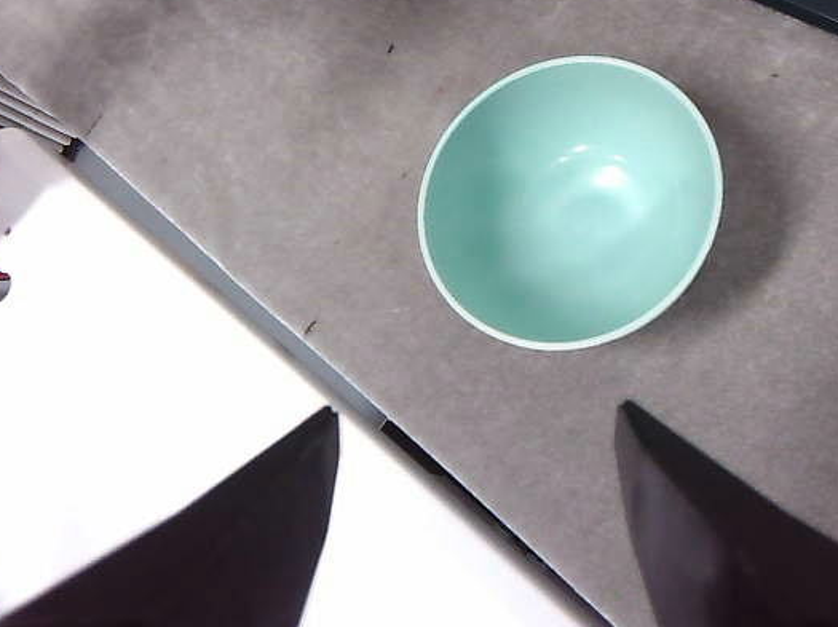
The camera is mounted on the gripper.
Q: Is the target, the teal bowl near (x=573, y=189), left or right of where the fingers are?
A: Right, no doubt.
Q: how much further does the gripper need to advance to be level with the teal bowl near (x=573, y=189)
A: That'd be 21.8 cm.
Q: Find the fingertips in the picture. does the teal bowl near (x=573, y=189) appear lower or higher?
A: The teal bowl near (x=573, y=189) is higher in the picture.
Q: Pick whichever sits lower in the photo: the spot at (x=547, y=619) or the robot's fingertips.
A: In the photo, the spot at (x=547, y=619) appears lower than the robot's fingertips.
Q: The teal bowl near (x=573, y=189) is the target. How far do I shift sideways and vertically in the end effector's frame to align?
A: It's 4.6 cm to the right and 2.0 cm down in the gripper's frame.
